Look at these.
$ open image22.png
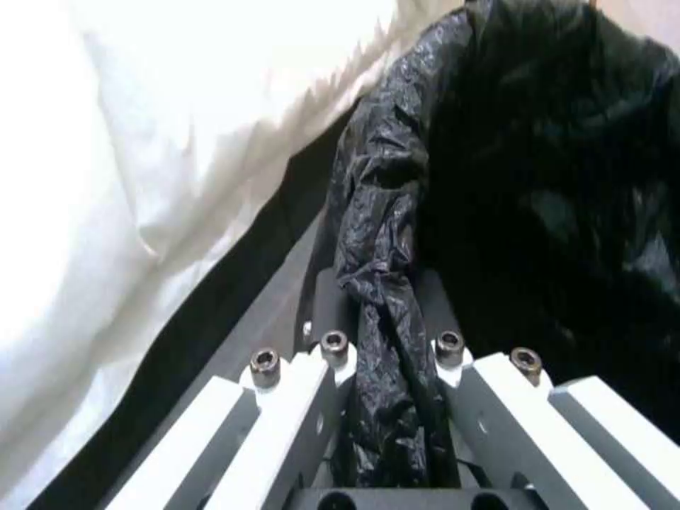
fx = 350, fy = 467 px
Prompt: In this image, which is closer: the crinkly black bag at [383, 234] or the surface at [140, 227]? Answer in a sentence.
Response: The crinkly black bag at [383, 234] is closer.

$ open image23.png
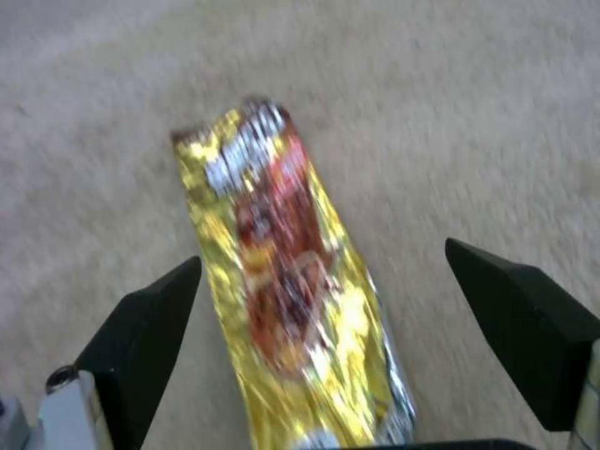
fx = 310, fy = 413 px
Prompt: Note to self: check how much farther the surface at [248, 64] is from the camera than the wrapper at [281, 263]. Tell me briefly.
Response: 8.0 cm, approximately.

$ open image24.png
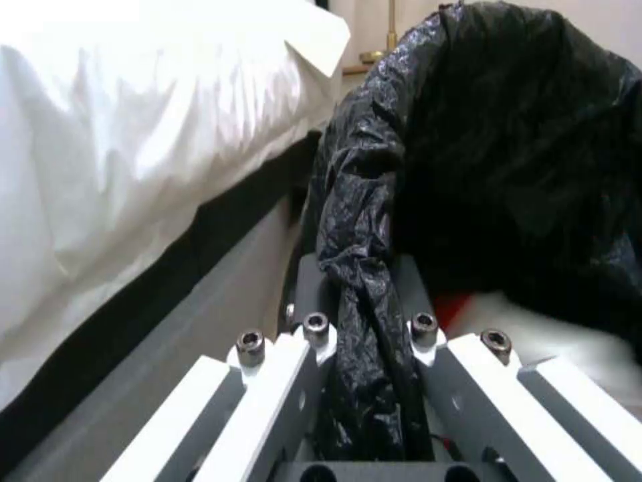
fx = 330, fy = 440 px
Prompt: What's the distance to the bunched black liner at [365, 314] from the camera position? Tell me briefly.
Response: Maybe 9.5 cm.

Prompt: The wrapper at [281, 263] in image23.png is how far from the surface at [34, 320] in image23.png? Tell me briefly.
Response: Estimated: 13.3 cm.

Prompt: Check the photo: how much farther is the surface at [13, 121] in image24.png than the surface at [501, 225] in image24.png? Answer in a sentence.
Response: The surface at [13, 121] in image24.png sits 6.6 cm further back.

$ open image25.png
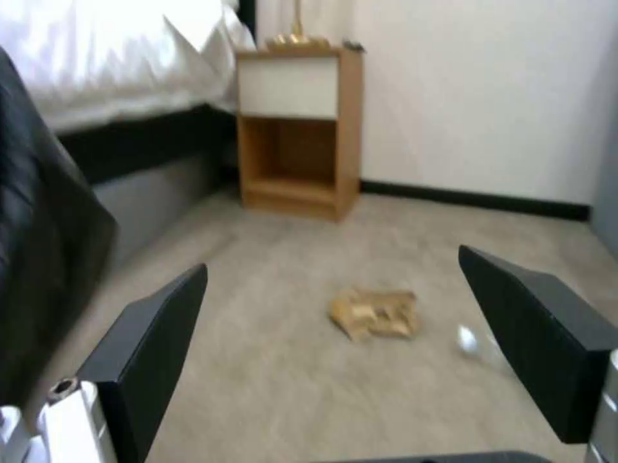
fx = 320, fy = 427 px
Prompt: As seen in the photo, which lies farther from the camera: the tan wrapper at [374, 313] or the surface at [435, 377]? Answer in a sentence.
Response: My answer is the tan wrapper at [374, 313].

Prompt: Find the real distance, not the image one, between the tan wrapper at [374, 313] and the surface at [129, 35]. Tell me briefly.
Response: Estimated: 74.3 cm.

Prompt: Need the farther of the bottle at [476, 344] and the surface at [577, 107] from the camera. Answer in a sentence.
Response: I'd go with the surface at [577, 107].

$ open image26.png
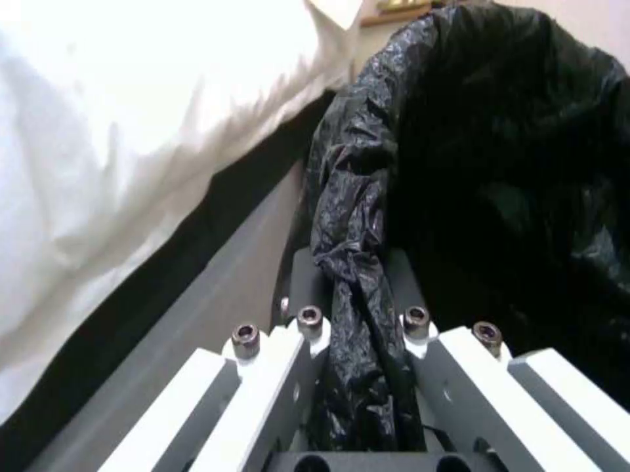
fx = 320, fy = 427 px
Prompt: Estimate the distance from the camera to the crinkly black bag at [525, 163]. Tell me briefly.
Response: Depth: 18.2 cm.

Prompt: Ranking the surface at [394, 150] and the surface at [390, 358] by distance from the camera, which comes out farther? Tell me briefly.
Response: The surface at [394, 150].

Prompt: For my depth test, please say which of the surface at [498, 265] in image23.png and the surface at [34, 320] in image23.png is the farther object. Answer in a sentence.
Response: The surface at [34, 320] in image23.png is farther.

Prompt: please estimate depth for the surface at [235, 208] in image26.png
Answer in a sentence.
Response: That's 59.3 cm.

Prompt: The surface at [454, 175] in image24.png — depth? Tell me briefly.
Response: Approximately 17.7 cm.

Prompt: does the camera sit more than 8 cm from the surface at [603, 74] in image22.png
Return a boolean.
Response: True

